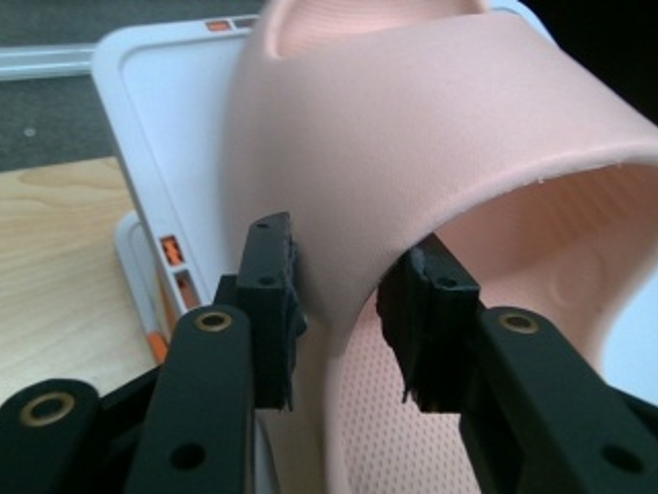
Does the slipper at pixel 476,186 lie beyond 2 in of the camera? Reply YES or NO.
YES
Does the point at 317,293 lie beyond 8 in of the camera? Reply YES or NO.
NO
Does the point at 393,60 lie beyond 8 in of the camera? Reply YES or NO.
NO
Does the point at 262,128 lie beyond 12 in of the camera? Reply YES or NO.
NO
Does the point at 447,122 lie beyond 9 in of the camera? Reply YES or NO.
NO
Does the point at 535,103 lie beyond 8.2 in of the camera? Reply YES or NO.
NO
